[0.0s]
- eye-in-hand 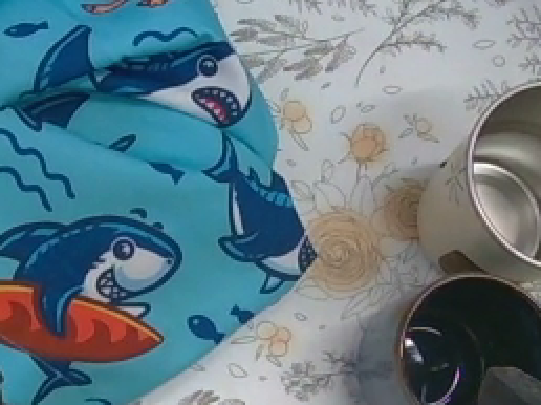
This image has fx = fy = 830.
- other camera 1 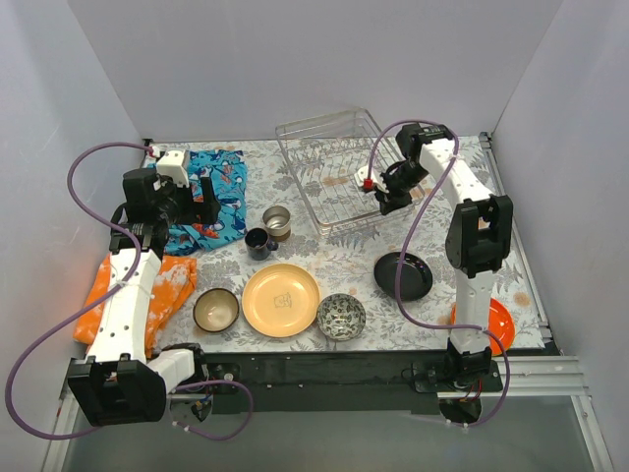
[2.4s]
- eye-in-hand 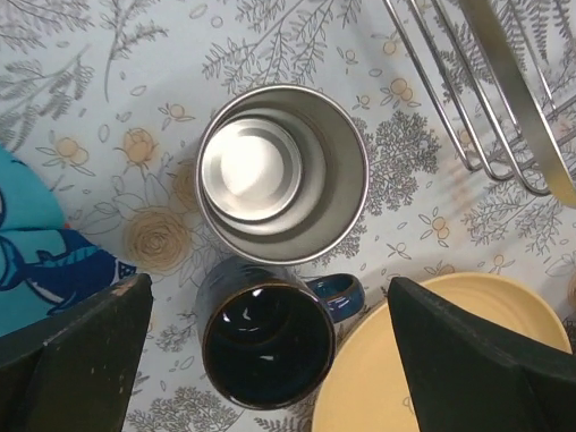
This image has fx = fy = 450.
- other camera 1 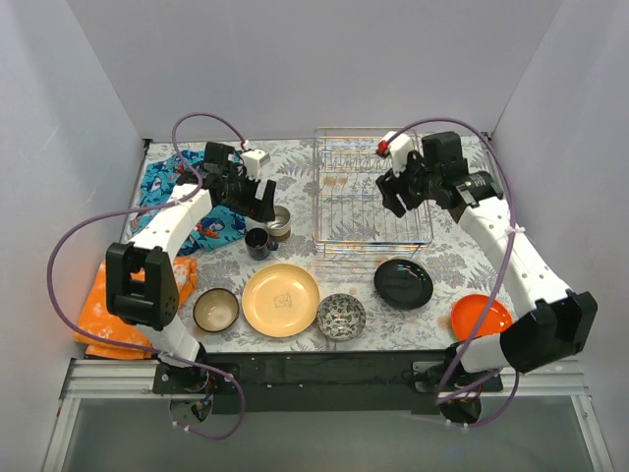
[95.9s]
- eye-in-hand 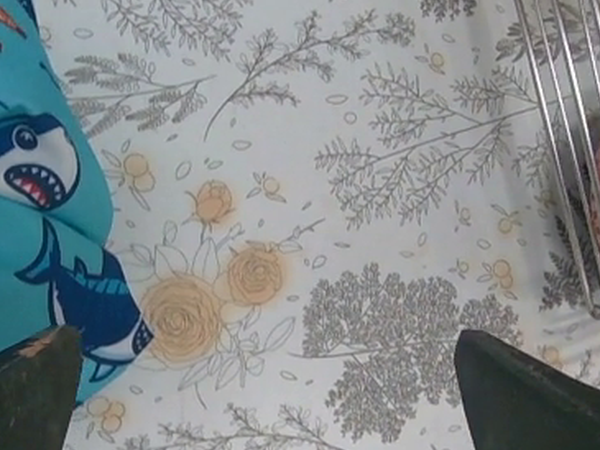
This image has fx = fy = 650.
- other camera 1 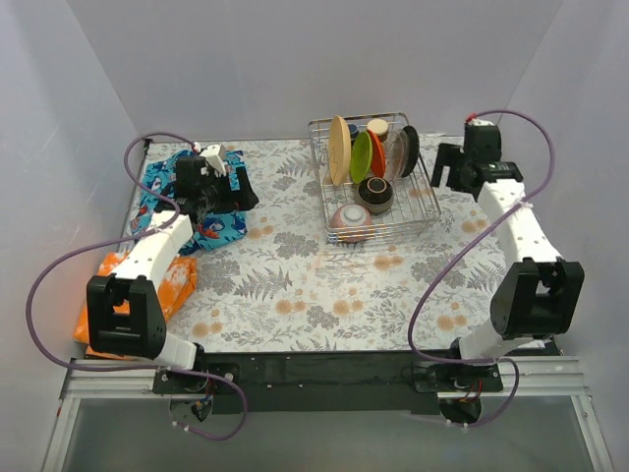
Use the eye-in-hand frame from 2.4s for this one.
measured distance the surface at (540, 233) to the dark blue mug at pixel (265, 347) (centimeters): 22.3
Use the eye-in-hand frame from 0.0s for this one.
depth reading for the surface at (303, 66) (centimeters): 41.1
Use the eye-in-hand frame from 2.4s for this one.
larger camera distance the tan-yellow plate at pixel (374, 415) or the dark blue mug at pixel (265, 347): tan-yellow plate
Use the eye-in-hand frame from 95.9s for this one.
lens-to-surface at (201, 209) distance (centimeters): 29.6
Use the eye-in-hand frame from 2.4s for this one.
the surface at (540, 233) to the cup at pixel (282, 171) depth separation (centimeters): 5.5
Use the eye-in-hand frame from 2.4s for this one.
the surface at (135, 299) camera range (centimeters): 13.1
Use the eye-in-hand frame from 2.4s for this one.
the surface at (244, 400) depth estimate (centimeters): 20.5
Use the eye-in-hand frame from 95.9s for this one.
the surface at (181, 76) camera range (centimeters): 29.7
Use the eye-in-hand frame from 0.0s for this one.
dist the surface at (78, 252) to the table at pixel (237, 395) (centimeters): 10.0
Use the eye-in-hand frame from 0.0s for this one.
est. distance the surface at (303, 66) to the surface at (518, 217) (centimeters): 12.8
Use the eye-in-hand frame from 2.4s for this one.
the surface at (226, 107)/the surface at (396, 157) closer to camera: surface at (226, 107)
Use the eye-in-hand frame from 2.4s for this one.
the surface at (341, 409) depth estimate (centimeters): 29.4
